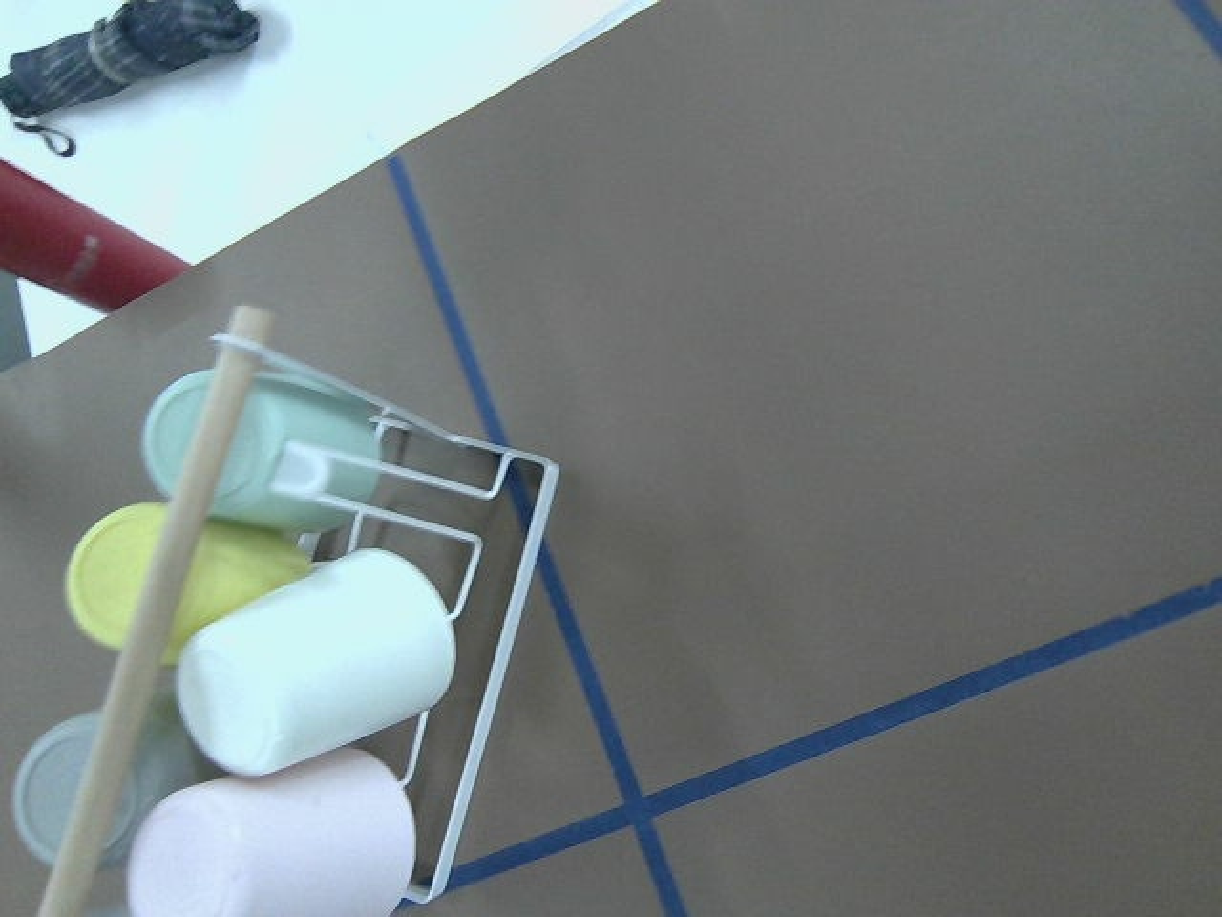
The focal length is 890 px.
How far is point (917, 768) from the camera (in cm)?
38.7
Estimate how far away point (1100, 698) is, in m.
0.37
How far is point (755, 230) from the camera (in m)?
0.46
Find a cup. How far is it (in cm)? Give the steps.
Position in the image: (337, 658)
Edges: (279, 592), (353, 740)
Size in pixels = sqrt((353 - 279)^2 + (740 - 592)^2) = 165 px
Actual size ≈ 6.3 cm
Depth = focal length * actual size / size in pixels = 890 * 6.3 / 165 = 34.0 cm
